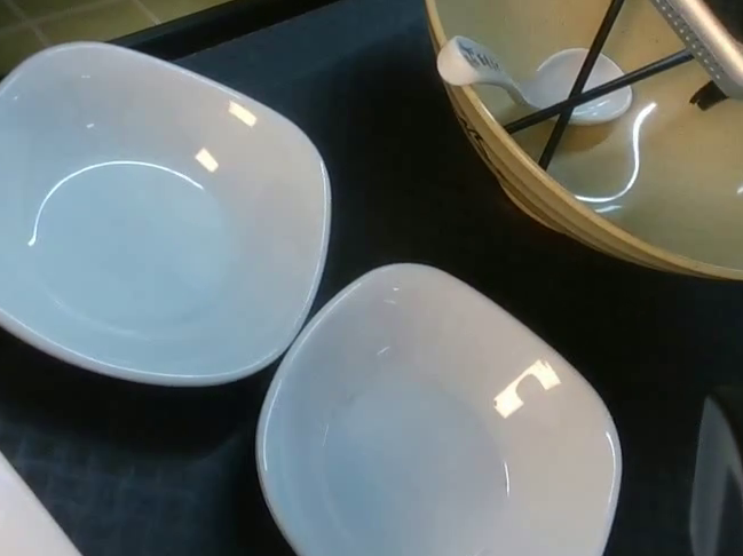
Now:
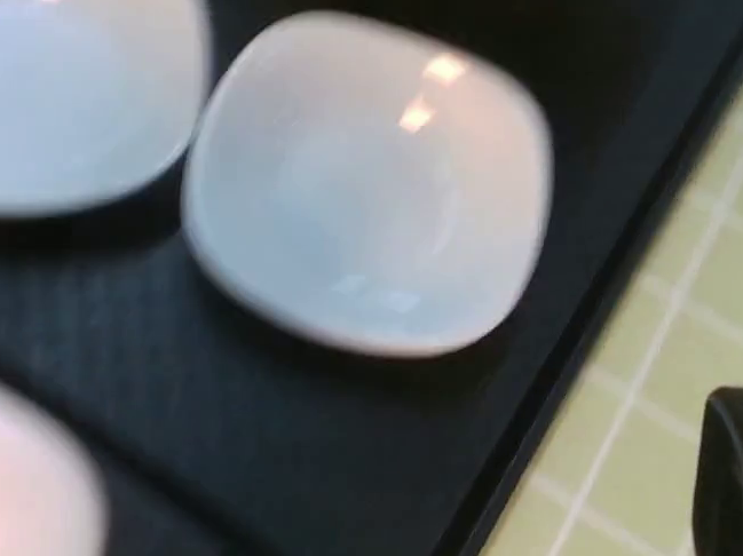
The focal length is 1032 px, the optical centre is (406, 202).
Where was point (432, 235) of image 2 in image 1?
[487, 531]
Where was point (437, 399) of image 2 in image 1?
out of view
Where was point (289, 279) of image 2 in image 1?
[334, 532]
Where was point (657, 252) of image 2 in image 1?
out of view
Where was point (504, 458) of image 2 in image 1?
out of view
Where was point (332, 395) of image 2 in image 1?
out of view
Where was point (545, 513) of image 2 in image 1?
out of view
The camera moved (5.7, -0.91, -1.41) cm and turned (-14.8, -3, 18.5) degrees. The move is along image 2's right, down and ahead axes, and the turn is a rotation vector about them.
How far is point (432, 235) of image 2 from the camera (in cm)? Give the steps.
In image 1: (487, 531)
Lens distortion: small
Without the rotation = (487, 531) rotated by (14.8, 3, -18.5) degrees = (592, 211)
Disparity in x = 592 − 432 = 160 px
Pixels from centre = 592 − 406 = 186 px
Depth = (focal length × move right − pixels from centre × move ahead) / disparity = (1032 × 5.7 − 186 × (-1.41)) / 160 = (5882.4 − (-262.26)) / 160 = 6144.66 / 160 = 38.4 cm
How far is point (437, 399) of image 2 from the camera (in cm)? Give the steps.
In image 1: out of view, so can't triangulate
Estimated depth ≈ 37.3 cm
